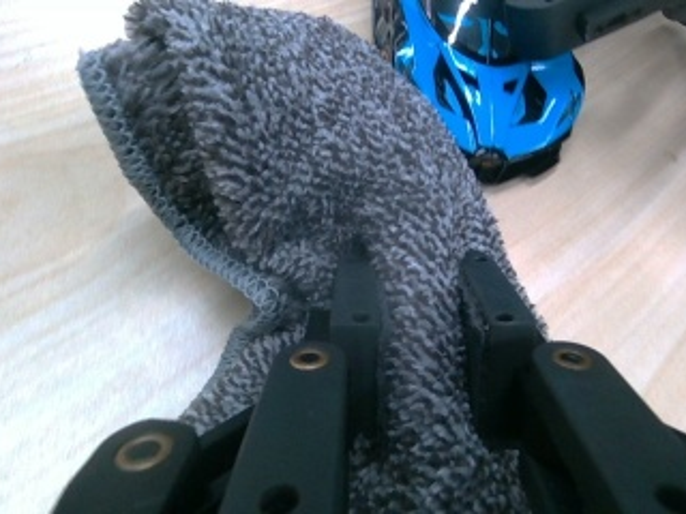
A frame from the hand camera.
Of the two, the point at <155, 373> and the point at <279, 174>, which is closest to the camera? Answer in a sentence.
In this photo, of the point at <155, 373> and the point at <279, 174>, the one closer to the camera is the point at <279, 174>.

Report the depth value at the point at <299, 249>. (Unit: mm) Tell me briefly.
The point at <299, 249> sits 91 mm from the camera.

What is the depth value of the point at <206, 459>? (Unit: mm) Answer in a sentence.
The range from the camera to the point at <206, 459> is 62 mm.

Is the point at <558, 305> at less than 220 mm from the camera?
Yes.

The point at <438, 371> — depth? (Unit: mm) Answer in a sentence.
The camera sees the point at <438, 371> at a depth of 76 mm.

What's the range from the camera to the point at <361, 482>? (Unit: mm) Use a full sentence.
The distance from the camera to the point at <361, 482> comes out to 73 mm.

